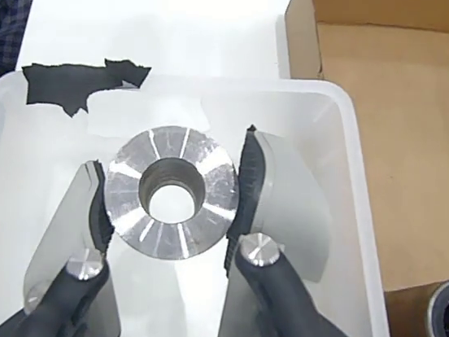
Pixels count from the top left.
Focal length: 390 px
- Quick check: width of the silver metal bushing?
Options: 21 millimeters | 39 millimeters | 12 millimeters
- 39 millimeters
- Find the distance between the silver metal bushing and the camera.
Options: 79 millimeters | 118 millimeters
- 118 millimeters
